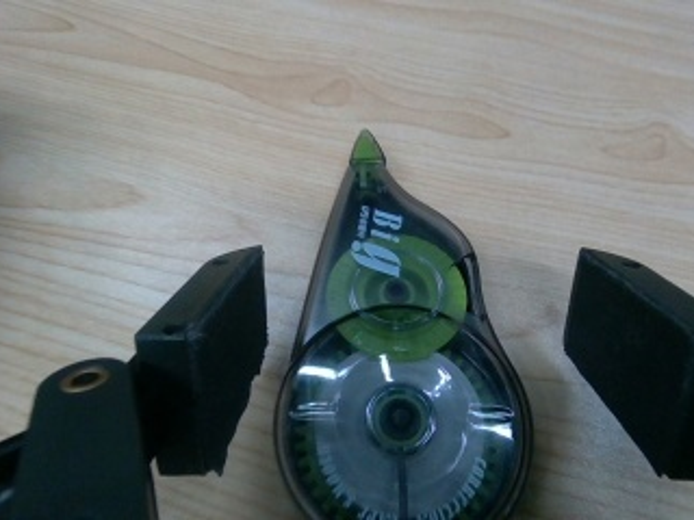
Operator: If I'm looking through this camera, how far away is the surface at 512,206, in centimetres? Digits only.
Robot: 13.1
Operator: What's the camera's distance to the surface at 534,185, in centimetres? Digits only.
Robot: 13.5
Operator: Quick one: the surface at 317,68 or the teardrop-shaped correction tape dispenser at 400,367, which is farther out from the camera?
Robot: surface at 317,68
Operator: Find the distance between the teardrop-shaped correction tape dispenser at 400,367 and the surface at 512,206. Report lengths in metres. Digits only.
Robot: 0.063
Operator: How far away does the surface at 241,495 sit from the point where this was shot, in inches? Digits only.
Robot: 3.8
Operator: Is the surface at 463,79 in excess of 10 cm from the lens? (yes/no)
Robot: yes
